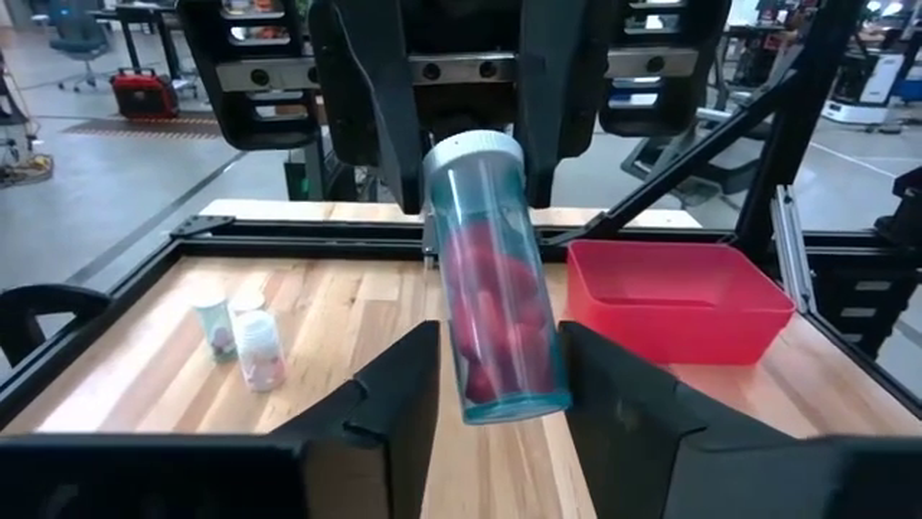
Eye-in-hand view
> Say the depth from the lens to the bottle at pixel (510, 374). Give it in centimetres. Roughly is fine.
9 cm
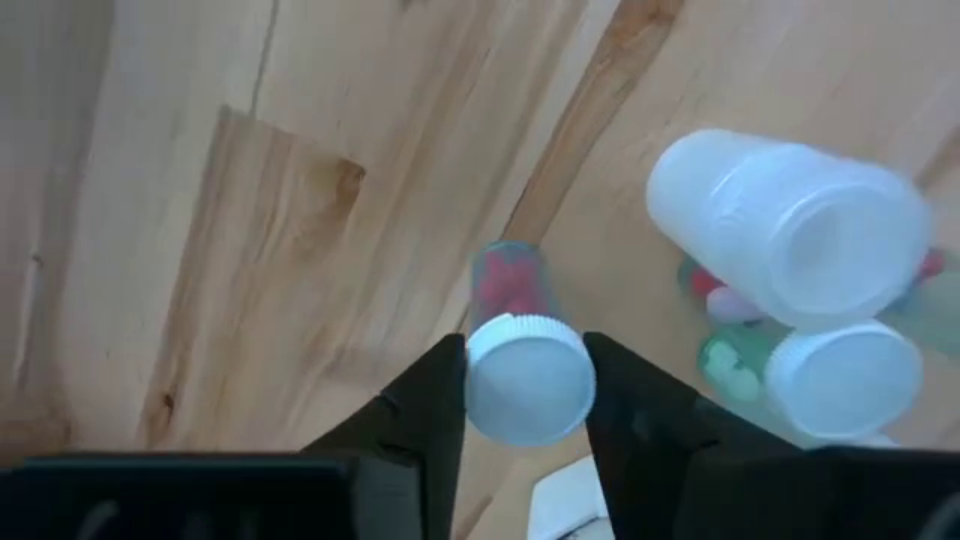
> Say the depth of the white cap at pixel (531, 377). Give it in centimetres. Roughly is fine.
9 cm
